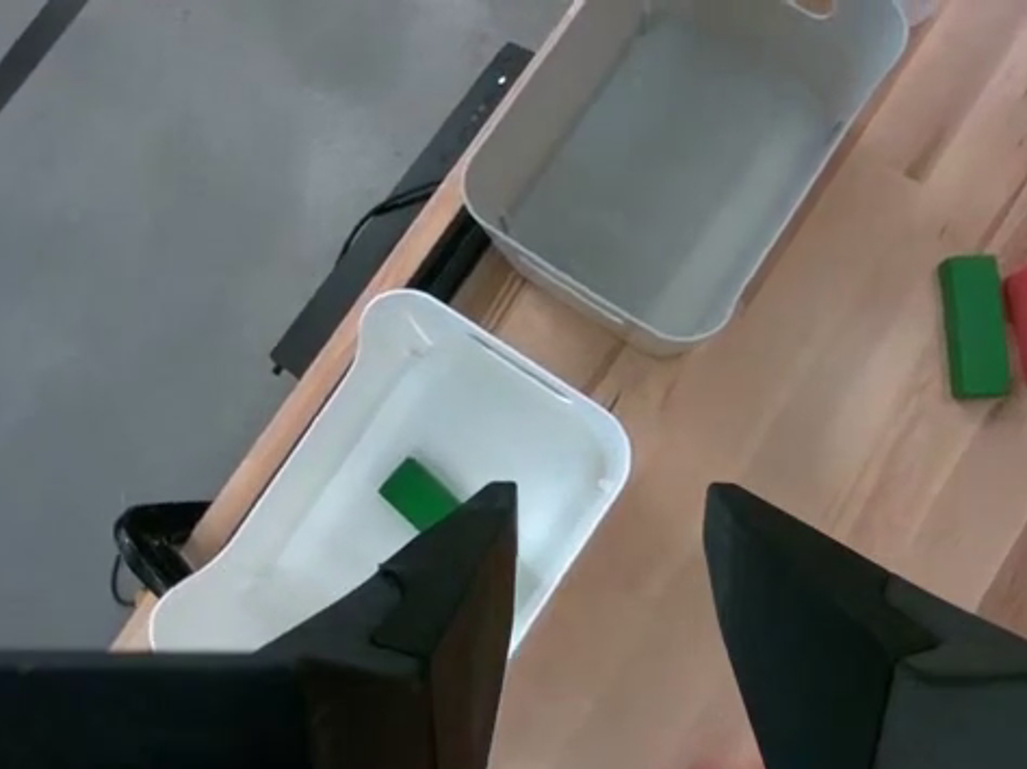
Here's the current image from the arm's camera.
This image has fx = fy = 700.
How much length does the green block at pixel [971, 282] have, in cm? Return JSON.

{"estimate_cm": 7}

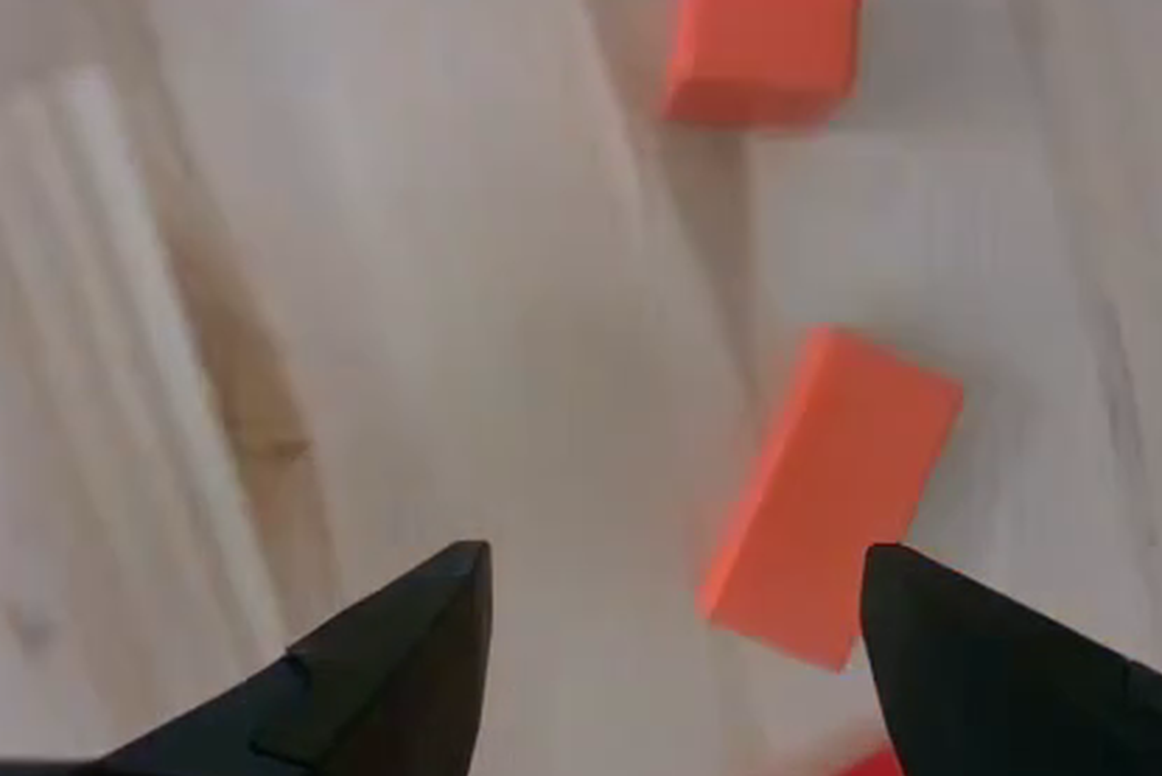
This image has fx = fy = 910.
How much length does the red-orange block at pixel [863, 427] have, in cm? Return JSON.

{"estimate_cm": 6}

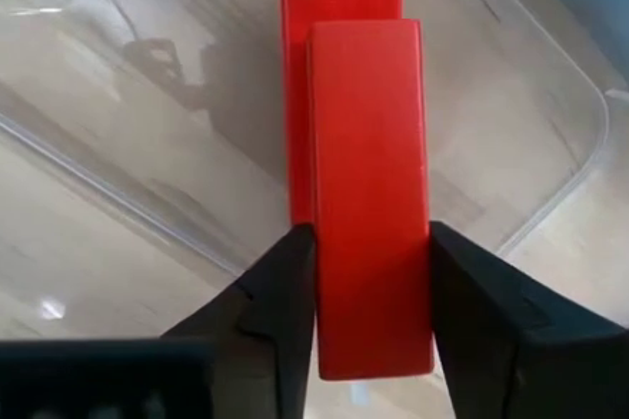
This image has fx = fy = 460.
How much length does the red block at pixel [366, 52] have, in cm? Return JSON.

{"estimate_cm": 7}

